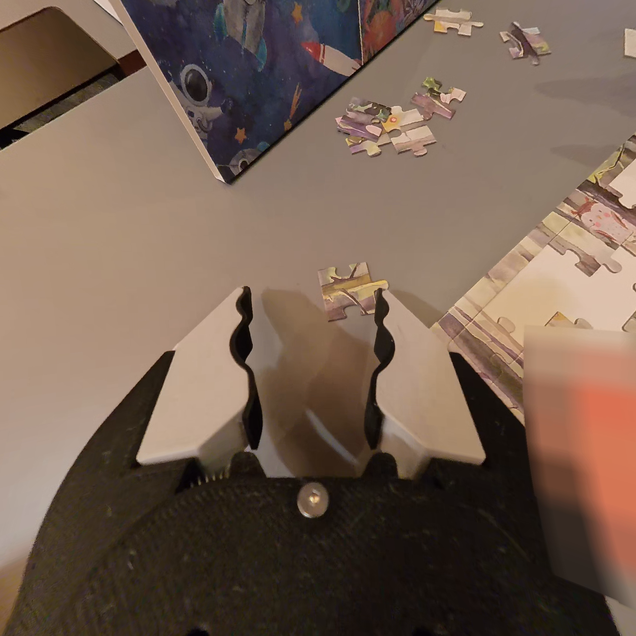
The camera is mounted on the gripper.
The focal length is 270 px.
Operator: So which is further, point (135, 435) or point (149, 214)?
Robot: Point (149, 214)
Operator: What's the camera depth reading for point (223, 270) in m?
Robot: 0.167 m
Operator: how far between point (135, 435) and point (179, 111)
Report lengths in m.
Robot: 0.163 m
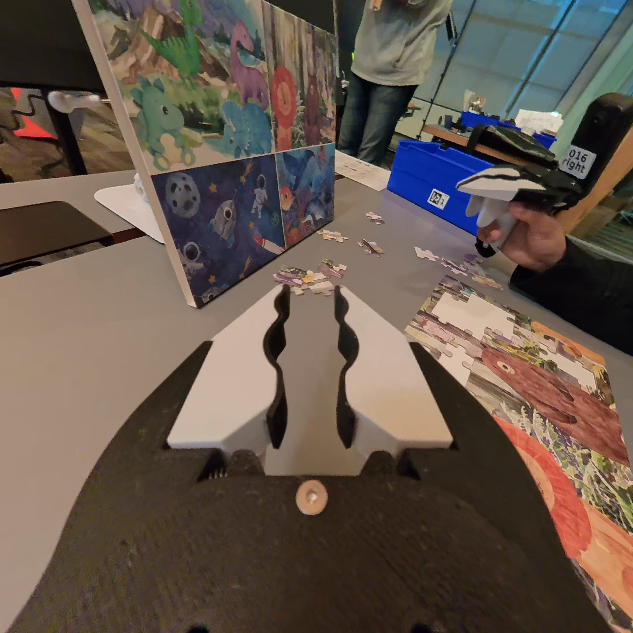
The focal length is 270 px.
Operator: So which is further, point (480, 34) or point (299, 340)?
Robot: Point (480, 34)
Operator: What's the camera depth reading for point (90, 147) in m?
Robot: 2.079 m
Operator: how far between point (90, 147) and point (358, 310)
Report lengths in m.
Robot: 2.967 m
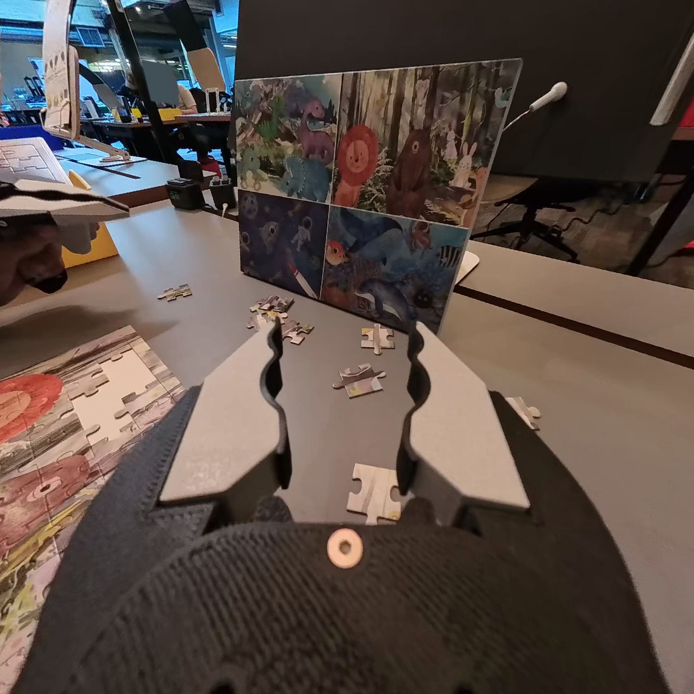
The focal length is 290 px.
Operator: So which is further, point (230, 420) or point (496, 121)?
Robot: Point (496, 121)
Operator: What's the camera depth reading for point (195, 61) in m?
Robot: 2.164 m
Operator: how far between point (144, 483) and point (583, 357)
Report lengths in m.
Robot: 0.349 m
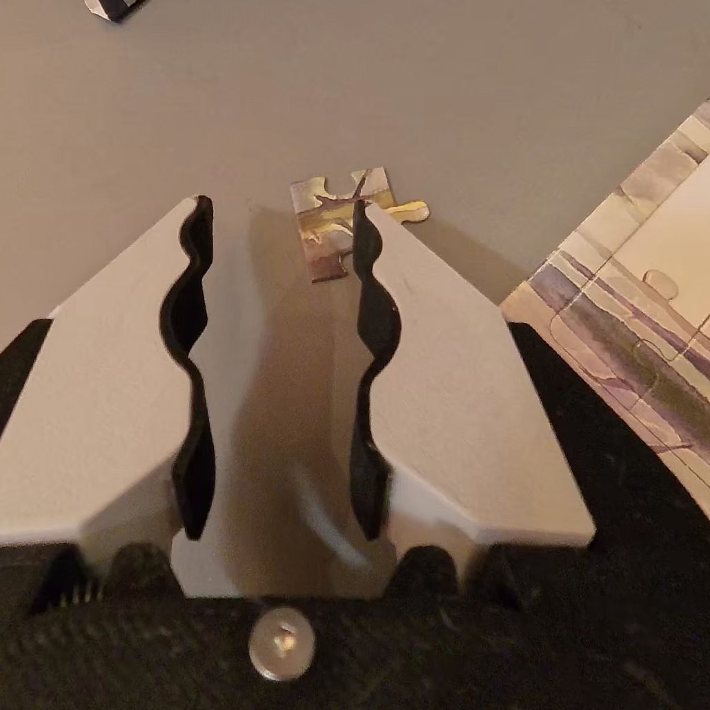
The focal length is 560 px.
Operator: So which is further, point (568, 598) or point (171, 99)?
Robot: Point (171, 99)
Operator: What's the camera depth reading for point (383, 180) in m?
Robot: 0.174 m
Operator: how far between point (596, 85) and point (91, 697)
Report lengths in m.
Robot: 0.214 m
